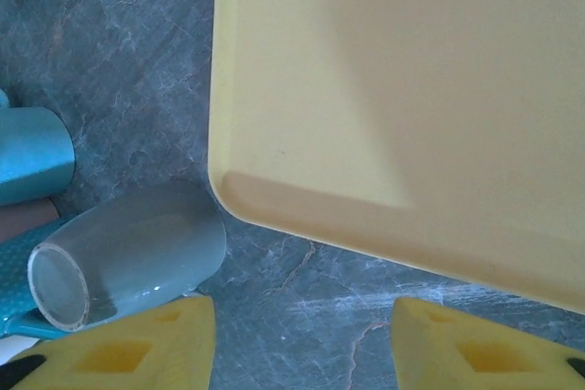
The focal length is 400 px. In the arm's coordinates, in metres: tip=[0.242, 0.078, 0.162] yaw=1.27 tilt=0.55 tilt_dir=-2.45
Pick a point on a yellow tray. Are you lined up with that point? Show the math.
Yellow tray: at (416, 93)
Spot straight below the gripper: (422, 191)
Offset right in the image ≈ -0.005 m
Offset up in the image ≈ 0.054 m
Image right, in the arm's axes = (cos(yaw), sin(yaw)) = (cos(1.27), sin(1.27)) = (0.296, 0.955)
Image up, in the arm's axes = (-sin(yaw), cos(yaw)) = (-0.955, 0.296)
Move = offset right × image right + offset up × image up = -0.005 × (0.296, 0.955) + 0.054 × (-0.955, 0.296) = (-0.053, 0.011) m
Goal = tip + move = (0.242, 0.078) + (-0.053, 0.011) = (0.189, 0.089) m
Distance to move = √((-0.053)² + 0.011²) = 0.054 m
Lined up (within 0.02 m)? 0.054 ≥ 0.02, so no
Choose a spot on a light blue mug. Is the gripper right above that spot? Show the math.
Light blue mug: at (6, 306)
Spot straight below the gripper: (422, 191)
Offset right in the image ≈ -0.251 m
Offset up in the image ≈ -0.086 m
Image right, in the arm's axes = (cos(yaw), sin(yaw)) = (cos(1.27), sin(1.27)) = (0.296, 0.955)
Image up, in the arm's axes = (-sin(yaw), cos(yaw)) = (-0.955, 0.296)
Move = offset right × image right + offset up × image up = -0.251 × (0.296, 0.955) + (-0.086) × (-0.955, 0.296) = (0.008, -0.265) m
Goal = tip + move = (0.242, 0.078) + (0.008, -0.265) = (0.250, -0.187) m
Distance to move = √(0.008² + (-0.265)²) = 0.265 m
Lined up (within 0.02 m)? 0.265 ≥ 0.02, so no
